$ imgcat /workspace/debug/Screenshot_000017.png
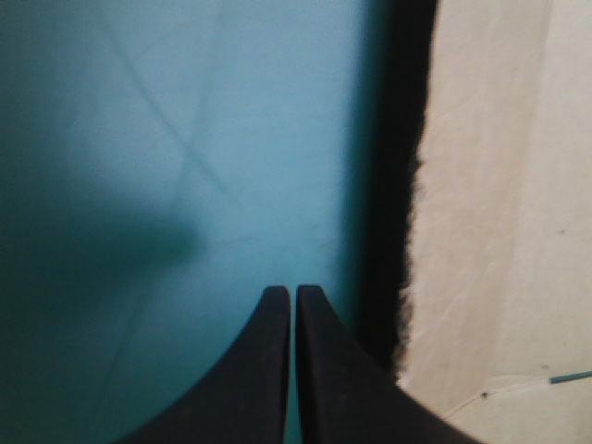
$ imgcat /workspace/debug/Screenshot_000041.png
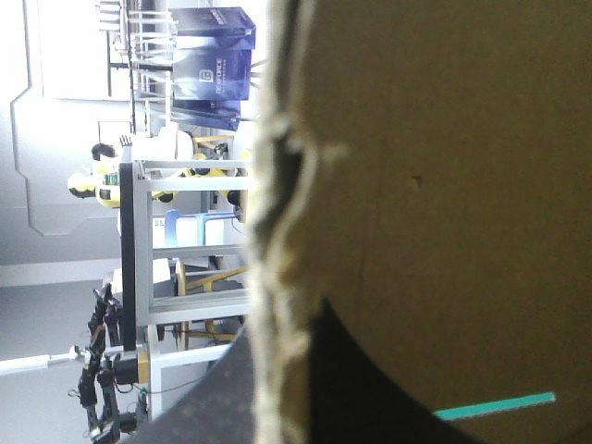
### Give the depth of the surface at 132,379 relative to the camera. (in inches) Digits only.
74.6

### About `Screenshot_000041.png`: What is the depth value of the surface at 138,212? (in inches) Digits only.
71.1

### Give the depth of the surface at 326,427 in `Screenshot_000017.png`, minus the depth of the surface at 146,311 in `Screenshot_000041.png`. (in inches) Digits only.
-74.1

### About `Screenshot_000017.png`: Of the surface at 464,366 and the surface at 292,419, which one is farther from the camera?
surface at 464,366

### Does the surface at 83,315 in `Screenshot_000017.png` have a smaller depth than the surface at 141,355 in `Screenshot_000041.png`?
Yes

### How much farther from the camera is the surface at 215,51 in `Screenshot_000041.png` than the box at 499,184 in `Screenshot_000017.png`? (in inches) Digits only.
80.2

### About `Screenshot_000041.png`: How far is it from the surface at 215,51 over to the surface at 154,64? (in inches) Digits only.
12.5

